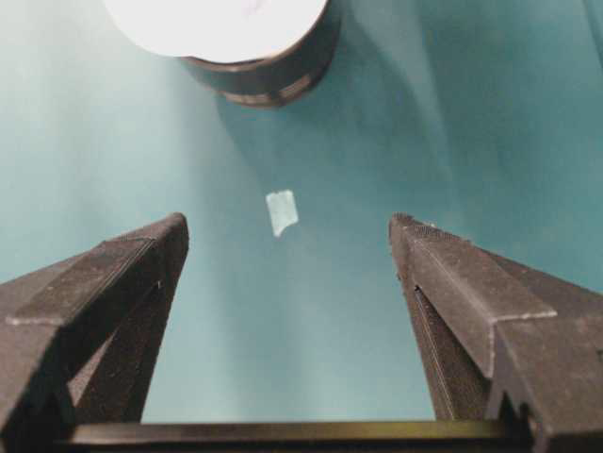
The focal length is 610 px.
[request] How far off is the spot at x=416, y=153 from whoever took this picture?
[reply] The depth is 280 mm.
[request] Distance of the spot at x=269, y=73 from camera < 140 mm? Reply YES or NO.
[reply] NO.
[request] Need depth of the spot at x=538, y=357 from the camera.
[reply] Roughly 79 mm.
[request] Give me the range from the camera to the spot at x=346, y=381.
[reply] It's 279 mm away.
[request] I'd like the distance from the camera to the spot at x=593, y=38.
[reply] I'd estimate 278 mm.
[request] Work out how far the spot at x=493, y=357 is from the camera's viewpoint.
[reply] Estimated at 87 mm.
